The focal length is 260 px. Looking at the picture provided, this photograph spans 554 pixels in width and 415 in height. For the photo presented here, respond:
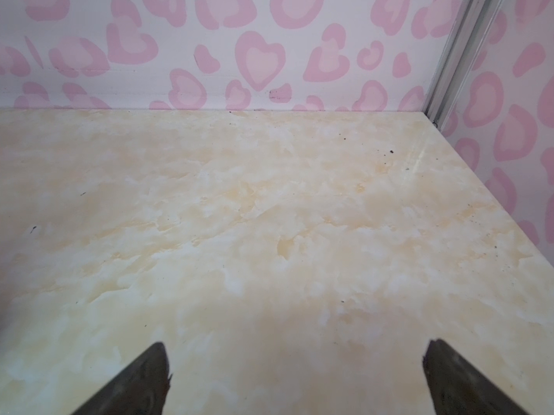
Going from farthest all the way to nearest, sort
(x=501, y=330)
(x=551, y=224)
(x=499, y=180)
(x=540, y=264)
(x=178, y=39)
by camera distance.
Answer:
(x=178, y=39) → (x=499, y=180) → (x=551, y=224) → (x=540, y=264) → (x=501, y=330)

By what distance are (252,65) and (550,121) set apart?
0.379 metres

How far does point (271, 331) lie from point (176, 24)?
382mm

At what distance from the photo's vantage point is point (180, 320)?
7.48 inches

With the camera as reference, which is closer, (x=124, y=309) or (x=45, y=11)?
(x=124, y=309)

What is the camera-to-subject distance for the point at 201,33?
36.7 centimetres

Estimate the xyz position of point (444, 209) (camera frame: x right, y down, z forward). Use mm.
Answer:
(179, 2, 263)

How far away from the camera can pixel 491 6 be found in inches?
12.57

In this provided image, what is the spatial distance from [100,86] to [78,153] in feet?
0.472

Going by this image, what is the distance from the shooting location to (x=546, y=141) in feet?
0.887

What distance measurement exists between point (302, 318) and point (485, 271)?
0.547 ft

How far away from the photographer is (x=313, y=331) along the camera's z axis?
0.600ft

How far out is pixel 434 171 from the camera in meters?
0.305

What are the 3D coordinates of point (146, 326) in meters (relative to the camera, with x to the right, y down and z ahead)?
(-0.090, 0.077, 0.188)

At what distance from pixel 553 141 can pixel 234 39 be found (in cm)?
40.9

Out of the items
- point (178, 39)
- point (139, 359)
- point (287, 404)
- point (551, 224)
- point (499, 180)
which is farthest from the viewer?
point (178, 39)

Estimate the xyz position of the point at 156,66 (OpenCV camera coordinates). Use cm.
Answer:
(-17.4, -19.3, 39.3)

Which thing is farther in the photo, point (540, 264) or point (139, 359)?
point (540, 264)

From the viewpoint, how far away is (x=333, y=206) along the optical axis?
26.6 centimetres

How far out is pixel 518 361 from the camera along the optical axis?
0.166m

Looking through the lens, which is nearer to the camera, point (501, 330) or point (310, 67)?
point (501, 330)

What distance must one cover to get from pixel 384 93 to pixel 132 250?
0.420 metres

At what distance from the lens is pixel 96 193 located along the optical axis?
0.278m
